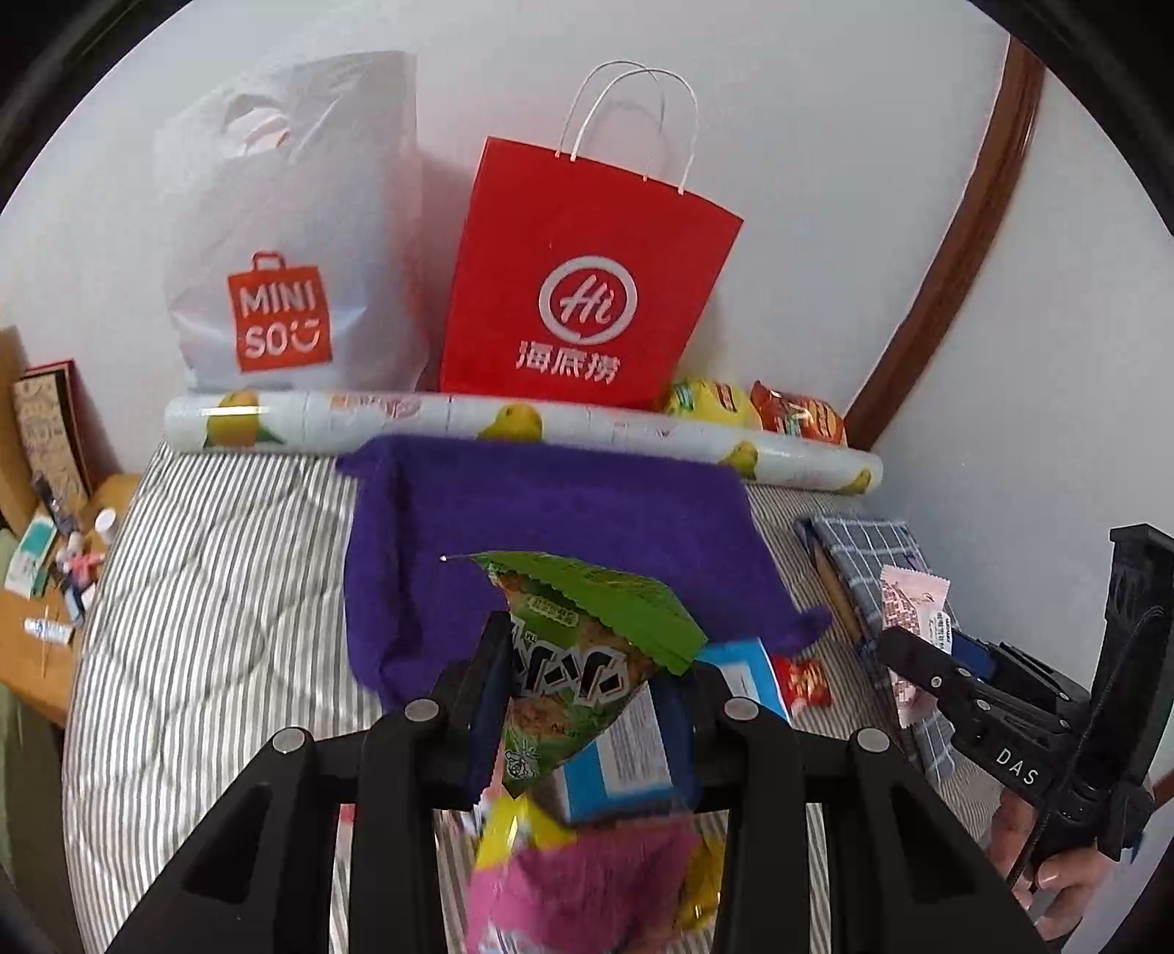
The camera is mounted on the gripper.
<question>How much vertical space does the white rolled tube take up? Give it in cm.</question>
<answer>6.5</answer>
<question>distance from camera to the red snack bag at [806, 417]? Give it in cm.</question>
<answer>59.3</answer>
